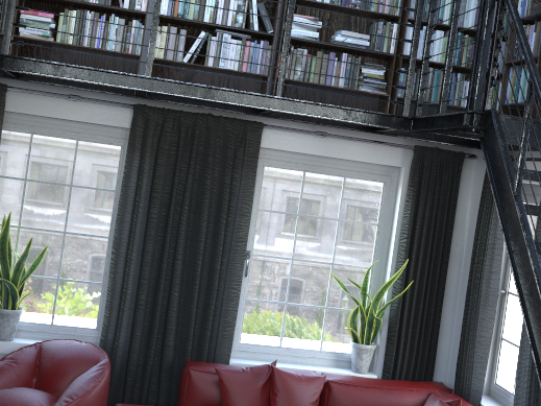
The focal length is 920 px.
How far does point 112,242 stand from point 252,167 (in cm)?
117

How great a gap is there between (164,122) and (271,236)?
1200 millimetres

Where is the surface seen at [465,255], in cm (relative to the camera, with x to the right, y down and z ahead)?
(152, 41, 713)

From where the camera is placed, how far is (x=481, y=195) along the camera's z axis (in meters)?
6.84

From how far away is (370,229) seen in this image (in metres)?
7.16

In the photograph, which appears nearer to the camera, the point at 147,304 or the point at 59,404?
the point at 59,404

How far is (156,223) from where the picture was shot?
6684 mm

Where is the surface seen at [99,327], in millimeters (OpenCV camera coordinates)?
(-1243, 904, 6881)

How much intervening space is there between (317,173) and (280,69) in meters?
1.35

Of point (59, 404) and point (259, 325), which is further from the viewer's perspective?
point (259, 325)

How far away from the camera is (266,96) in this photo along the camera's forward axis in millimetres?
5883

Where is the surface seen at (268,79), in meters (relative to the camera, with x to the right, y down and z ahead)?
(-0.01, -0.87, 6.54)

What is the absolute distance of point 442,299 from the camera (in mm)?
7035

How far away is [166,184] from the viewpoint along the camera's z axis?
6691mm

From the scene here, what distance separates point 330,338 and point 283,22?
2.44 metres

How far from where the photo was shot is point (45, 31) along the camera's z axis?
6.32m

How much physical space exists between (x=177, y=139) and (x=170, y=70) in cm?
51

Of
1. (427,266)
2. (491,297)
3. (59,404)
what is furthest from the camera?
(427,266)

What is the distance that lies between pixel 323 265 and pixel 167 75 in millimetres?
1861

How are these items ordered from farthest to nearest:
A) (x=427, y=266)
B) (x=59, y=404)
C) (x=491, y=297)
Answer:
(x=427, y=266), (x=491, y=297), (x=59, y=404)

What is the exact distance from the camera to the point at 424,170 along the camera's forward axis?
22.7 feet

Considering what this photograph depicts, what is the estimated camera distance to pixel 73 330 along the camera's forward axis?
6855 mm

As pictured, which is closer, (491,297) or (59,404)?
(59,404)
